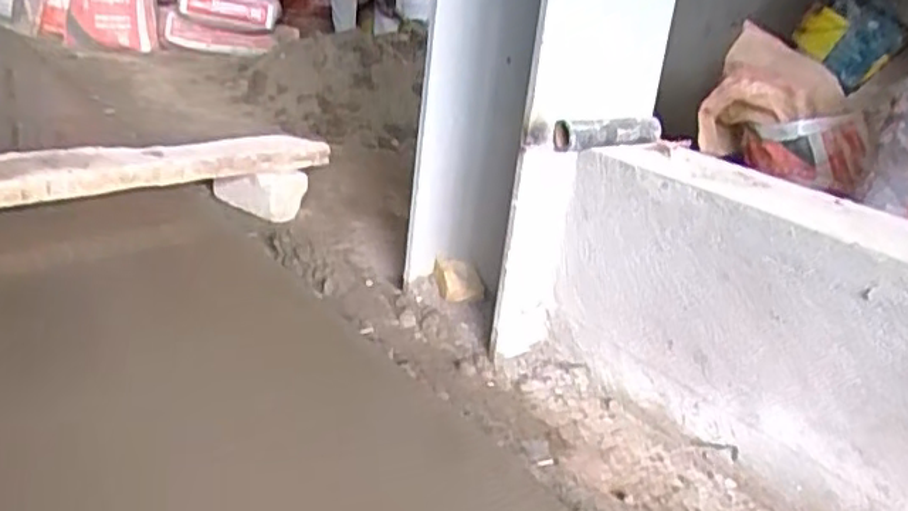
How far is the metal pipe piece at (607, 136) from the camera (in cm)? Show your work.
Opposite edges: (553, 136), (661, 132)
True span ≈ 16.6 cm
Span in pixels = √((661 - 553)² + (136 - 132)²) = 108 px
Focal length ≈ 800 px
Depth = focal length · true span / span in pixels = 800 · 16.6 / 108 = 123.0 cm
